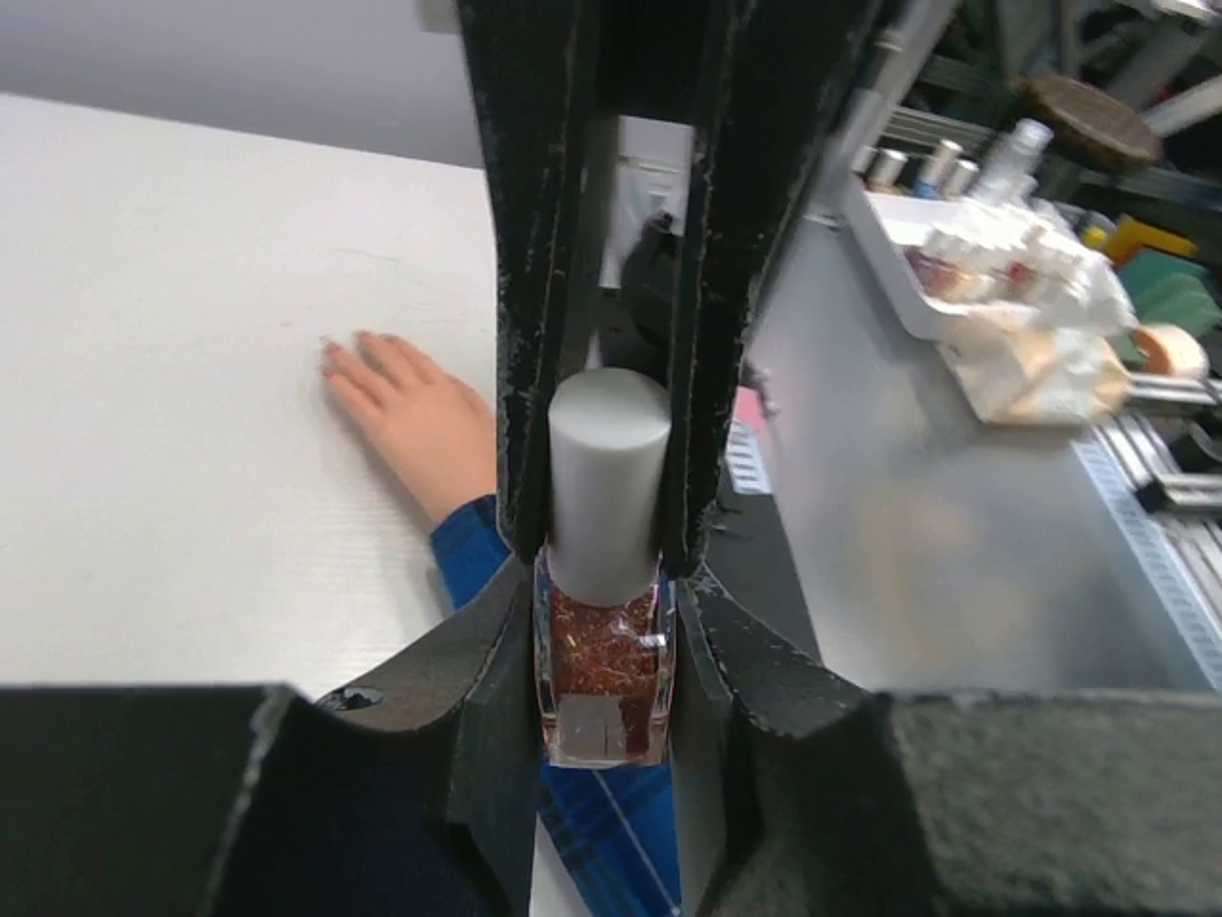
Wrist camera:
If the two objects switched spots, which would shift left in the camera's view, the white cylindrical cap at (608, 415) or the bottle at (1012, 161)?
The bottle
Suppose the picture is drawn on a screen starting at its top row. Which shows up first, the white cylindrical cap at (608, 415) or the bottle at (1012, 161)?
The bottle
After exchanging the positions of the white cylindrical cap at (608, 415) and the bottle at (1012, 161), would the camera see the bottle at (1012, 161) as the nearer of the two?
Yes
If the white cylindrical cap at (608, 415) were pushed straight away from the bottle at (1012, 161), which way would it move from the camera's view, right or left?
Left
